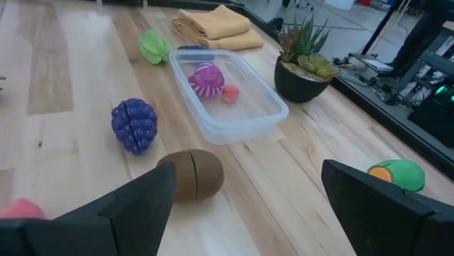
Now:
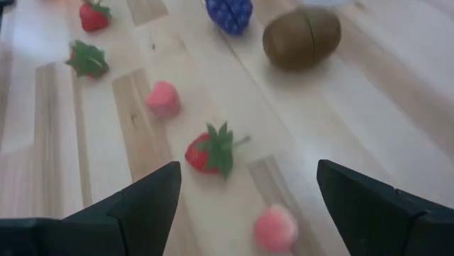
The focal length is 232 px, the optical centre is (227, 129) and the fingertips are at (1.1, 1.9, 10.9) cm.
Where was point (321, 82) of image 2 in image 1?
[202, 218]
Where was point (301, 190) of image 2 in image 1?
out of view
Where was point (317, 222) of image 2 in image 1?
out of view
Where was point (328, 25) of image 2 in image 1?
[212, 170]
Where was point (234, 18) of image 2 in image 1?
[135, 140]
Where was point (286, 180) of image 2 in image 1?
out of view
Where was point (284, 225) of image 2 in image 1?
out of view
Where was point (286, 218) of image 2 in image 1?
out of view
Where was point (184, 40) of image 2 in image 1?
[79, 146]
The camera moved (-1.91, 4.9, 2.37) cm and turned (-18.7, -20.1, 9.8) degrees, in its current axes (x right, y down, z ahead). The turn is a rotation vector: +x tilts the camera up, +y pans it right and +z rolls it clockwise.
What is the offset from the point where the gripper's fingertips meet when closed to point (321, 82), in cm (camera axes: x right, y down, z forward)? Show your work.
In image 1: (202, 218)
Lens distortion: small
With the camera's turn undone = (202, 218) rotated by (18.7, 20.1, -9.8) degrees = (293, 135)
Disparity in y = 135 - 82 = 53 px
Pixels from centre = 135 - 129 = 6 px
Depth = (focal length * move down - pixels from centre * move ahead) / disparity = (232 * 4.9 - 6 * 2.37) / 53 = (1136.8 - 14.22) / 53 = 1122.58 / 53 = 21.2 cm
Right of the camera = (x - centre x) * depth / focal length = (321 - 227) * 21.2 / 232 = 8.6 cm
Down from the camera = (y - centre y) * depth / focal length = (82 - 129) * 21.2 / 232 = -4.3 cm
From the fingertips = (right, down, depth) - fingertips = (8.6, -4.3, 21.2) - (1.1, 1.9, 10.9) = (7.5, -6.2, 10.3) cm
Between the fingers? no
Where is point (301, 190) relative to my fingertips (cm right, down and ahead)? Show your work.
In image 1: out of view, so can't triangulate
Depth: about 16.9 cm
Right of the camera = (x - centre x) * depth / focal length = (301 - 227) * 16.9 / 232 = 5.4 cm
Down from the camera = (y - centre y) * depth / focal length = (190 - 129) * 16.9 / 232 = 4.4 cm
From the fingertips = (right, down, depth) - fingertips = (5.4, 4.4, 16.9) - (1.1, 1.9, 10.9) = (4.3, 2.5, 6.0) cm
Between the fingers? no
